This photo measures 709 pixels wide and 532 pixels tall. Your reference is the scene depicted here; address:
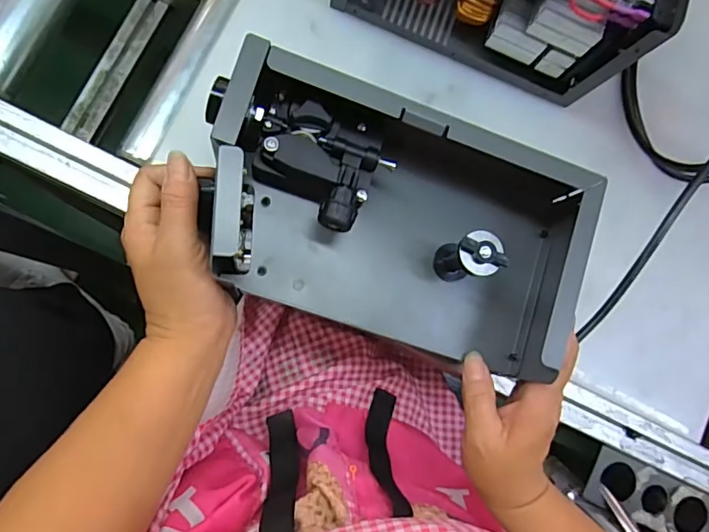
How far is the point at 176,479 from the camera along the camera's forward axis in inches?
15.01

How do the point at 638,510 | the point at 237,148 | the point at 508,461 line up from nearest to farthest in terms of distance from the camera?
the point at 237,148 → the point at 508,461 → the point at 638,510

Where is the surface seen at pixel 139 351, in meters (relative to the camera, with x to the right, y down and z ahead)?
(-0.139, 0.056, 0.329)

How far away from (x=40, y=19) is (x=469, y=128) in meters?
0.406

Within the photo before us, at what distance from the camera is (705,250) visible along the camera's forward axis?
518 mm

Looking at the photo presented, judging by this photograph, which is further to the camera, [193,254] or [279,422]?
[279,422]

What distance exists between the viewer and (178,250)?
1.028ft

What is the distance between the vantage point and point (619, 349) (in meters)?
0.516

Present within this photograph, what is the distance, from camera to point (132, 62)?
0.720m

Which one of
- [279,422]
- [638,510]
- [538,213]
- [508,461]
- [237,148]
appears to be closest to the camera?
[237,148]

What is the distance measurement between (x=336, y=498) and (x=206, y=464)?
0.404ft

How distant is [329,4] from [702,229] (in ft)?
1.401

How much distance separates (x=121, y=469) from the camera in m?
0.307

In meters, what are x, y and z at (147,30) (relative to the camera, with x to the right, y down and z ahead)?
(-0.288, -0.327, 0.723)

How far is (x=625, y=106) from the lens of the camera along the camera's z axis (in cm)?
52.1

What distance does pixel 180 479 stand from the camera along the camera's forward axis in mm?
384

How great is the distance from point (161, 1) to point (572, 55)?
0.570m

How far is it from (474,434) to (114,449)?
9.31 inches

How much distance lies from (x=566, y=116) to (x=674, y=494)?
39.3cm

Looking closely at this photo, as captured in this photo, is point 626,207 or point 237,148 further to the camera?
point 626,207

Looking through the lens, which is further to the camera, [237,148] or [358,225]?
[358,225]

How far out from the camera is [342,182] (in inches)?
13.21

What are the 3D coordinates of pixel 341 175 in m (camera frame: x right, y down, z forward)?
(-0.009, -0.059, 0.336)
